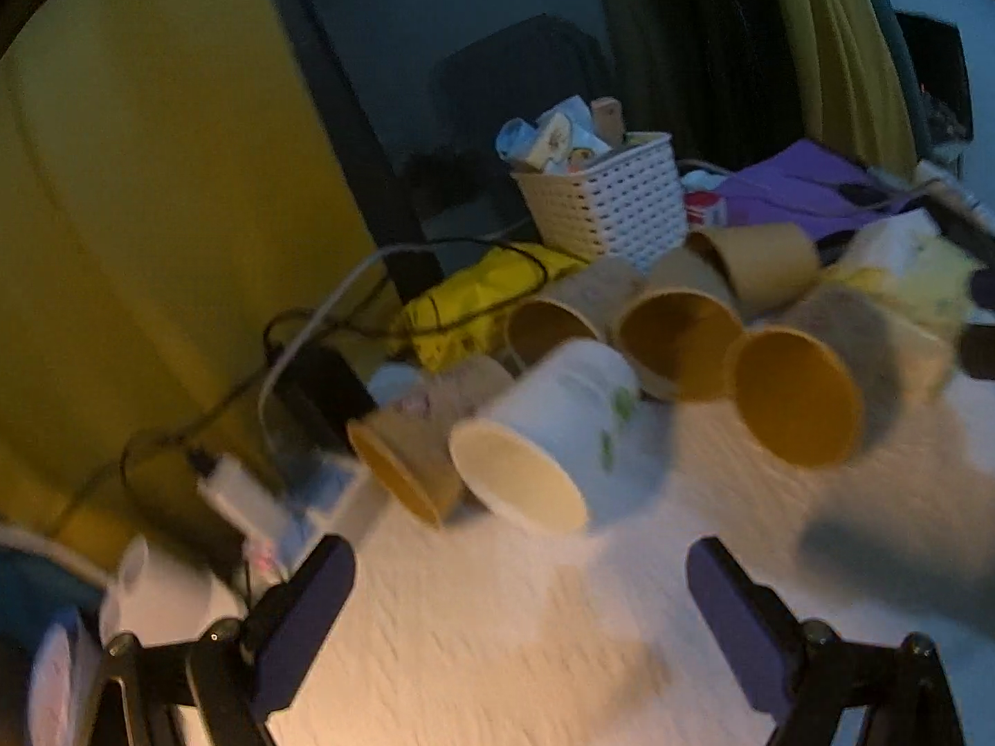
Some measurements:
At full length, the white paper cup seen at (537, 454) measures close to four inches.
